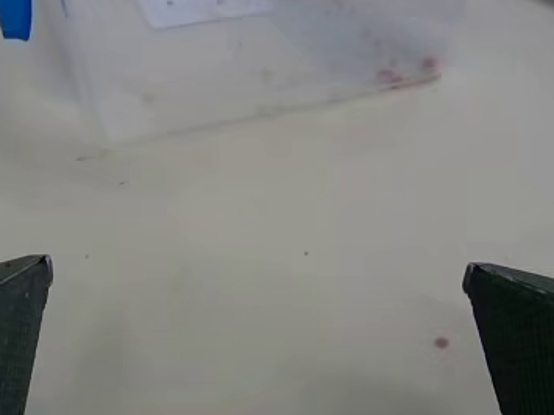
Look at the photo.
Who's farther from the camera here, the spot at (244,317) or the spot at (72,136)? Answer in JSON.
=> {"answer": "spot at (72,136)"}
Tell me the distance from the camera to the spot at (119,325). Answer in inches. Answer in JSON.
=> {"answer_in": 4.8}
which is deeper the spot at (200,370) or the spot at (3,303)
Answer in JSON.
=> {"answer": "spot at (200,370)"}
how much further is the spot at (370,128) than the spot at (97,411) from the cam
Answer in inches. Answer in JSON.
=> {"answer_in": 3.2}
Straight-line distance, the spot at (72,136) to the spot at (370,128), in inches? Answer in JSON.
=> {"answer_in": 3.5}
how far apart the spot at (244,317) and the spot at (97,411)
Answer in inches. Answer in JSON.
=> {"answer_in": 1.4}
